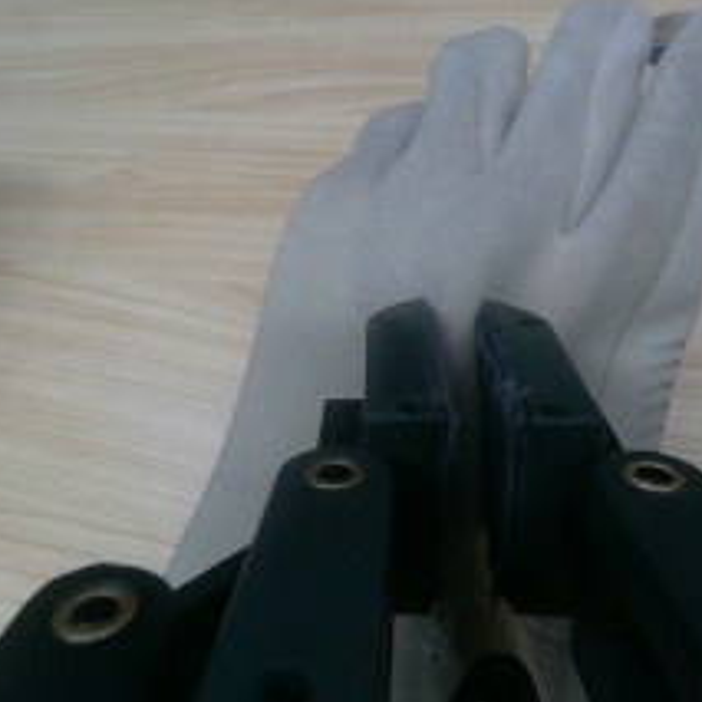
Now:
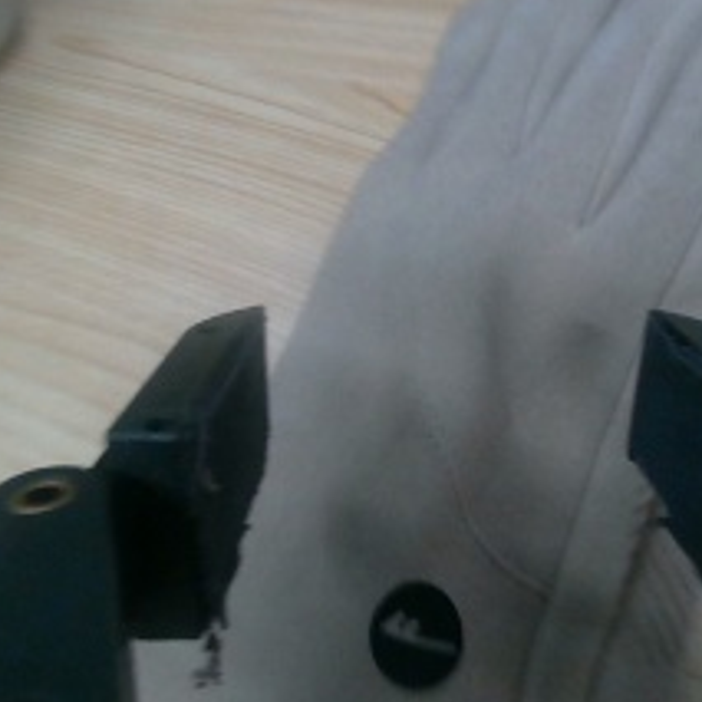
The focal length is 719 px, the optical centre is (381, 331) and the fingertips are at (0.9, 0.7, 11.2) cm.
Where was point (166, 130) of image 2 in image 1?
[79, 337]
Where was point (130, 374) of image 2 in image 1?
[70, 551]
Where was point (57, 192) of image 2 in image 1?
out of view
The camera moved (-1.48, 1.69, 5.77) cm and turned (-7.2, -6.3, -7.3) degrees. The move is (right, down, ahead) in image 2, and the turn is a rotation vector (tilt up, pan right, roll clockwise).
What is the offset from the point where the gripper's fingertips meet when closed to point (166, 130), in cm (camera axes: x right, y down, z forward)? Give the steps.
Same point in image 1: (79, 337)
Lens distortion: small
Without the rotation = (79, 337) rotated by (7.2, 6.3, 7.3) degrees = (173, 215)
Parallax in y = 215 − 130 = 85 px
Pixels from centre = 215 − 331 = -116 px
Depth = (focal length × move down − pixels from centre × move ahead) / parallax = (719 × 1.69 − (-116) × 5.77) / 85 = (1215.11 − (-669.32)) / 85 = 1884.43 / 85 = 22.2 cm
Right of the camera = (x − centre x) × depth / focal length = (166 − 381) × 22.2 / 719 = -6.6 cm
Down from the camera = (y − centre y) × depth / focal length = (130 − 331) × 22.2 / 719 = -6.2 cm
Offset = (right, down, depth) − fingertips = (-6.6, -6.2, 22.2) − (0.9, 0.7, 11.2) = (-7.5, -6.9, 11.0) cm
Would closing now pinch that exact spot? no
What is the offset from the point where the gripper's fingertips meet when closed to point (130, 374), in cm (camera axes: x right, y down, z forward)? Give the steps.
Same point in image 1: (70, 551)
Lens distortion: small
Without the rotation = (70, 551) rotated by (7.2, 6.3, 7.3) degrees = (149, 415)
Parallax in y = 415 − 374 = 41 px
Pixels from centre = 415 − 331 = 84 px
Depth = (focal length × move down − pixels from centre × move ahead) / parallax = (719 × 1.69 − 84 × 5.77) / 41 = (1215.11 − 484.68) / 41 = 730.43 / 41 = 17.8 cm
Right of the camera = (x − centre x) × depth / focal length = (130 − 381) × 17.8 / 719 = -6.2 cm
Down from the camera = (y − centre y) × depth / focal length = (374 − 331) × 17.8 / 719 = 1.1 cm
Offset = (right, down, depth) − fingertips = (-6.2, 1.1, 17.8) − (0.9, 0.7, 11.2) = (-7.1, 0.4, 6.6) cm
Would closing now pinch that exact spot? no
